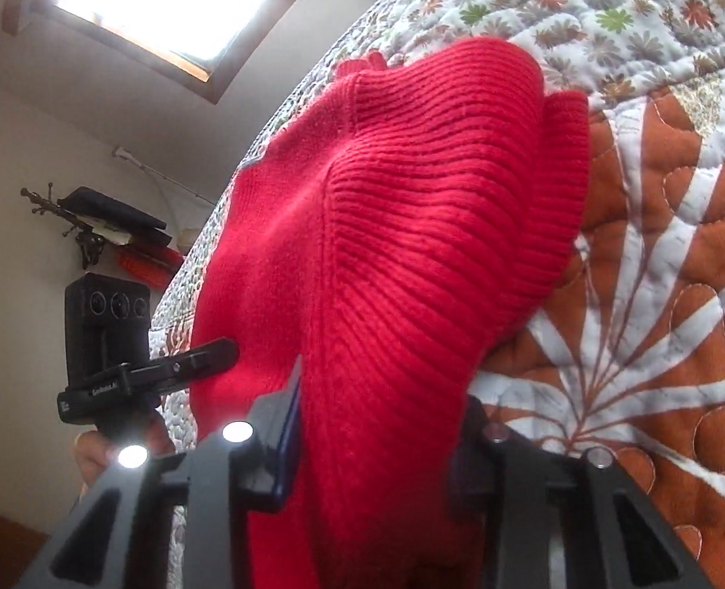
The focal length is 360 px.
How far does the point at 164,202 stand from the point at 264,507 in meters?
2.51

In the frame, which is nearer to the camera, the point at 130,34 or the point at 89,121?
the point at 130,34

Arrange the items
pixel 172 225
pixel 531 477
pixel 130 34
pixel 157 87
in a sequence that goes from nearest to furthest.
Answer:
1. pixel 531 477
2. pixel 130 34
3. pixel 157 87
4. pixel 172 225

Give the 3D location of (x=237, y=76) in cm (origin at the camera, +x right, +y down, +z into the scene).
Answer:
(-67.4, -114.9, 155.1)

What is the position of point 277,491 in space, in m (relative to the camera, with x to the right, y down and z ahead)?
(-0.019, 0.044, 0.070)

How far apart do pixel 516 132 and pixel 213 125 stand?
7.205 ft

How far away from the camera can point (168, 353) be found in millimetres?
506

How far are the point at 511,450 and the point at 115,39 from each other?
228.7 centimetres

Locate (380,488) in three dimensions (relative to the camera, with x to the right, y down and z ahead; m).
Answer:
(0.005, 0.051, 0.083)

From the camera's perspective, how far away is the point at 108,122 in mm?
1665

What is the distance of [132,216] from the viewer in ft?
5.19

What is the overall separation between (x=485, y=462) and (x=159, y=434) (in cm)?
25.0

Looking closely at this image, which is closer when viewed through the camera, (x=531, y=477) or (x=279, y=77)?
(x=531, y=477)

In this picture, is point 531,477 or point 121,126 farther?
point 121,126

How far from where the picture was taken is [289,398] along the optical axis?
10.0 centimetres

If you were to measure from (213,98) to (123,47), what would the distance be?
0.67 metres

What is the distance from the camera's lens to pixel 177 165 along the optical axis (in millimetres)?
2063

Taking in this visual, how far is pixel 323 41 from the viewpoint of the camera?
1369mm

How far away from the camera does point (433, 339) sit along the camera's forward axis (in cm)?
8.4

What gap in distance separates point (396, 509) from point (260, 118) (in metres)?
2.10

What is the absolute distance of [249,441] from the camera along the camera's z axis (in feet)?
0.26

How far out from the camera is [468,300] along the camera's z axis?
0.09m

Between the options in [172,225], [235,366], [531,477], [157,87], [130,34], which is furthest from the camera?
[172,225]
